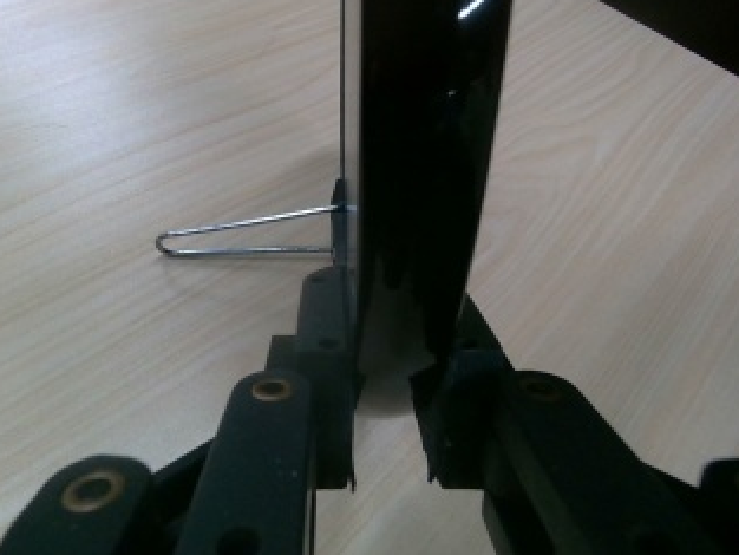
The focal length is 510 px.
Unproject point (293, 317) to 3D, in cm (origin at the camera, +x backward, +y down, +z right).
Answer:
(-19.5, 1.5, -2.9)

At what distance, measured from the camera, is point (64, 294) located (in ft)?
0.58

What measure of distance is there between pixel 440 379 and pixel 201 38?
281 millimetres

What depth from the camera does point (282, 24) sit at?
31.6cm

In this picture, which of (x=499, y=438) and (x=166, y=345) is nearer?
(x=499, y=438)

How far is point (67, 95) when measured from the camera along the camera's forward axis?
0.23 meters

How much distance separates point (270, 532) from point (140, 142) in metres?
0.22

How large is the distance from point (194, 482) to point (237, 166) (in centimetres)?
18.9

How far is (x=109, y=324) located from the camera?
174 mm

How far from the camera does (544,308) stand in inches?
9.02

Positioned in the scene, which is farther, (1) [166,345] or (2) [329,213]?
(2) [329,213]

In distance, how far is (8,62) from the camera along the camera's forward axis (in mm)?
239

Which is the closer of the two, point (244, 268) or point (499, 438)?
point (499, 438)

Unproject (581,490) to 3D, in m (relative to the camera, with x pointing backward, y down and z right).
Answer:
(-0.055, 0.022, 0.022)

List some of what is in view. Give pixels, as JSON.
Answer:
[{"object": "wire stand", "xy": [242, 234]}]

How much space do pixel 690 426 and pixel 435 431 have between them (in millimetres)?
177

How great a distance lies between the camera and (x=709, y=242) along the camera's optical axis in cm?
28.5

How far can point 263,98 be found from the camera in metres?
0.27
